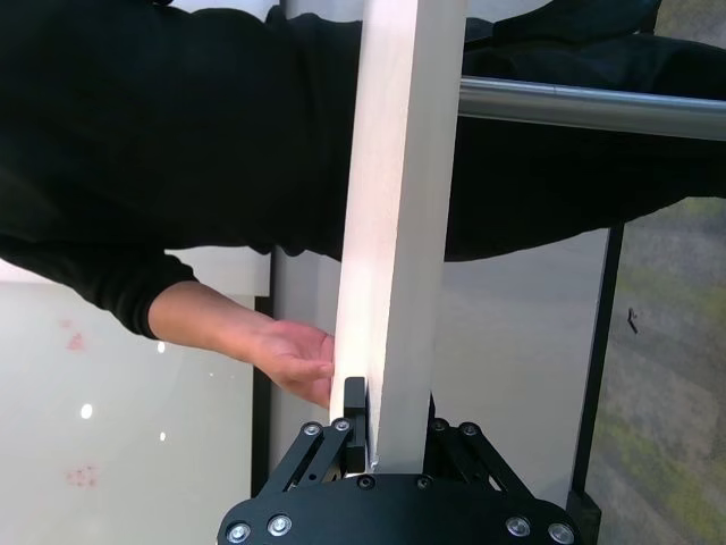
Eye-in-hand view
> Looking at this photo, what's the depth of the surface at column 427, row 343?
Options: 0.097 m | 0.137 m | 0.193 m
0.137 m
> What distance is the surface at column 307, row 296 from the camera at?
Options: 1.269 m | 2.677 m
1.269 m
> Depth to the surface at column 506, row 237, please.
Options: 1.118 m | 0.631 m | 0.356 m | 1.980 m
0.631 m
> Camera-to-surface at column 531, row 408 range?
Options: 4.640 m | 1.358 m | 2.511 m | 0.735 m
1.358 m
> How far does the camera sit from the surface at column 315, row 72?
Options: 0.264 m | 0.533 m
0.533 m
> Need depth of the surface at column 670, row 210 from the camera.
Options: 0.512 m | 1.080 m
1.080 m
